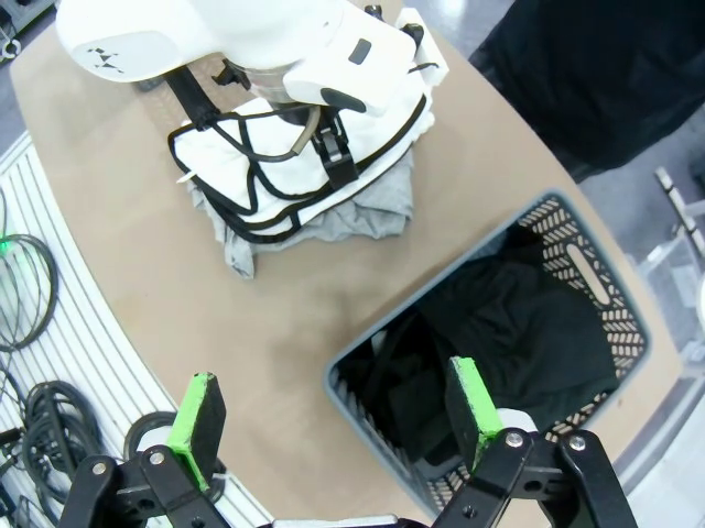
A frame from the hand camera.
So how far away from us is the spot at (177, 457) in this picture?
Its depth is about 9.1 centimeters.
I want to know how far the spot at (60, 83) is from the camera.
The depth is 48.3 centimeters.
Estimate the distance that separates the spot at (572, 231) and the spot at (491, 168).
It's about 15.5 centimeters.
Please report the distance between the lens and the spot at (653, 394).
Estimated at 47.0 centimeters.
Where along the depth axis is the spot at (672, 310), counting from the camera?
138.7 centimeters, roughly.
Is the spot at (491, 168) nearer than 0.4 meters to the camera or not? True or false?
false
